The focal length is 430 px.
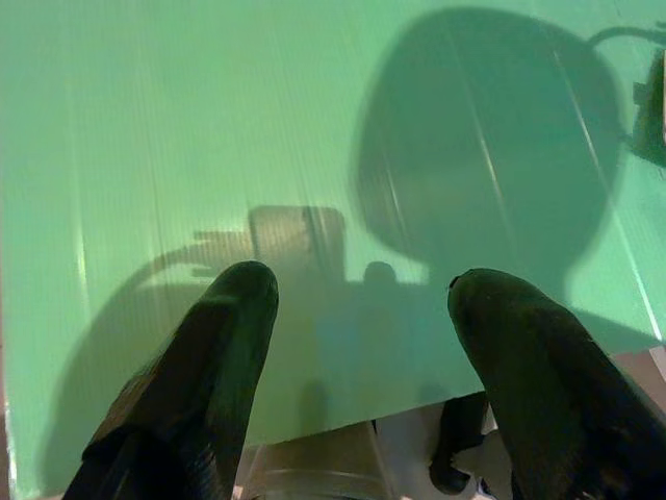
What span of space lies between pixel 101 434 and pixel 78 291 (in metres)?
0.176

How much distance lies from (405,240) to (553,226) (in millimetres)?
83

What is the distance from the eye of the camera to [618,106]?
25.0cm

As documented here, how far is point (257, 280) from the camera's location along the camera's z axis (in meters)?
0.094

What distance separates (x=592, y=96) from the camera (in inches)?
9.84

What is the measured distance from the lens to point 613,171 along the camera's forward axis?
24.0cm

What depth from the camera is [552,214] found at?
232 millimetres

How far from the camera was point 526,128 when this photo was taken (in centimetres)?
24.2

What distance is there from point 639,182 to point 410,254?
0.143m

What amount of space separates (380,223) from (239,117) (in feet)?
0.317

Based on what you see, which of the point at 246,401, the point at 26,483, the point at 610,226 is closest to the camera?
the point at 246,401

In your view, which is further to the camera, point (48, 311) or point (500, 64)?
point (500, 64)

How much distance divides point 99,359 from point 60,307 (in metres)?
0.033

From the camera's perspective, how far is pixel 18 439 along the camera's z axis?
19.6cm

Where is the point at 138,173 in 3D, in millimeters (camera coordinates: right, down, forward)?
(-104, -41, 222)

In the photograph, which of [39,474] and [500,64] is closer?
[39,474]

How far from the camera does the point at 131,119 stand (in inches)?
8.98

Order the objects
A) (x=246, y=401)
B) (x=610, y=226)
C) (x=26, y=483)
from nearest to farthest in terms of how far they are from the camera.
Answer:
(x=246, y=401) < (x=26, y=483) < (x=610, y=226)

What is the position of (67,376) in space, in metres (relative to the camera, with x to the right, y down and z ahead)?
(-0.129, 0.061, 0.202)

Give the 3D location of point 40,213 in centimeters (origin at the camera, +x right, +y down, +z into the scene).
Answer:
(-15.2, -1.9, 21.6)

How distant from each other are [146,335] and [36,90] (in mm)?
150

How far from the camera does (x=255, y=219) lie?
220 mm

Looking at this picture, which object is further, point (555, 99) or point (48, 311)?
point (555, 99)
